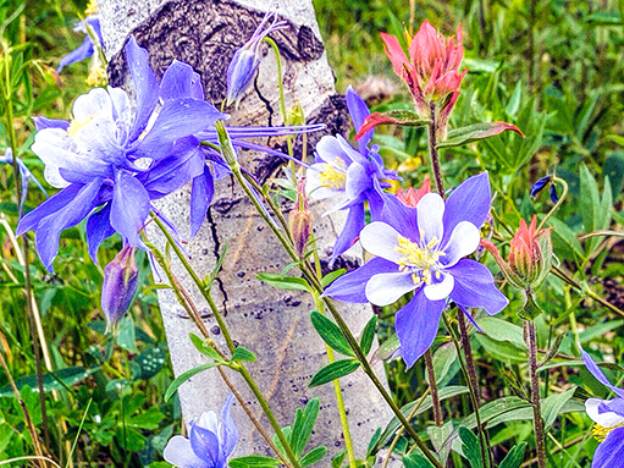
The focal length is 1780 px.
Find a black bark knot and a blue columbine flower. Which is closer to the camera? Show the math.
Black bark knot: at (210, 38), depth: about 70.6 cm
Blue columbine flower: at (125, 157), depth: about 57.4 cm
Compare the depths: 57.4 < 70.6
Closer to the camera: blue columbine flower
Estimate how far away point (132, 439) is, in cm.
85.9
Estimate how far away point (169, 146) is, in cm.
57.7
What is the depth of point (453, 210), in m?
0.597
